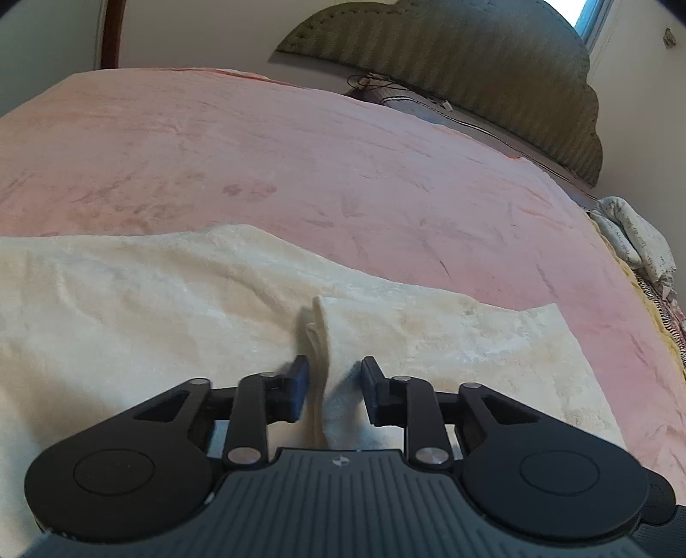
### Farther one, point (331, 205) or point (446, 332)? Return JSON.
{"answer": "point (331, 205)"}

### Compute the depth of point (470, 308) in camera coordinates. [inches] Return JSON.
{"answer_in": 8.0}

### I need the actual distance from point (248, 246) to point (118, 408), not the on-screen one. [inches] Return JSON.
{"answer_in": 4.7}

### Is point (248, 246) nearer the camera than point (395, 394), or is it the reverse? Return JSON.
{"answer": "point (395, 394)"}

### Judging by depth only, is point (118, 408) nearer to the viewer than point (166, 229)? Return JSON.
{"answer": true}

### Say how far point (395, 394) is from point (470, 308). [inches] Return JSON.
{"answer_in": 4.7}

